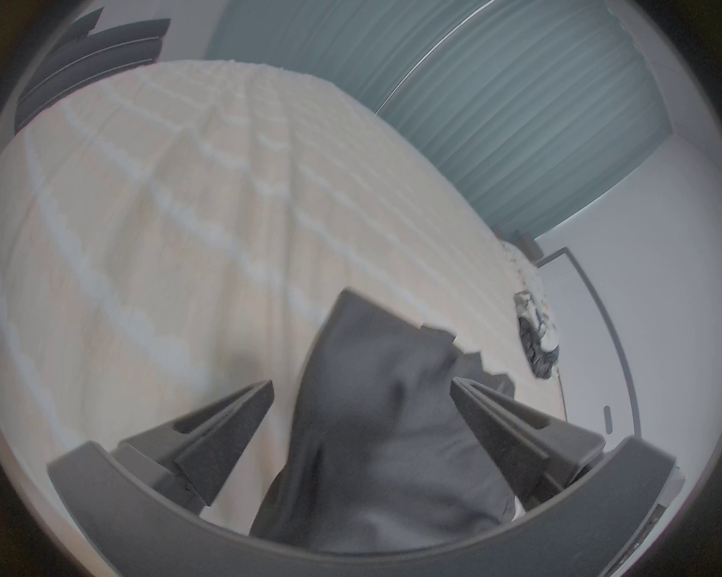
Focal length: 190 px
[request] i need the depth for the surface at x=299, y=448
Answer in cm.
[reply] 8.6
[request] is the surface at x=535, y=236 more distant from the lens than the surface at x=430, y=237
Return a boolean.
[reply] True
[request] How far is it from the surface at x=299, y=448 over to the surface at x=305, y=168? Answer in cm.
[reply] 26.8
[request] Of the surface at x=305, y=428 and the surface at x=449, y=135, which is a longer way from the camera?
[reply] surface at x=449, y=135
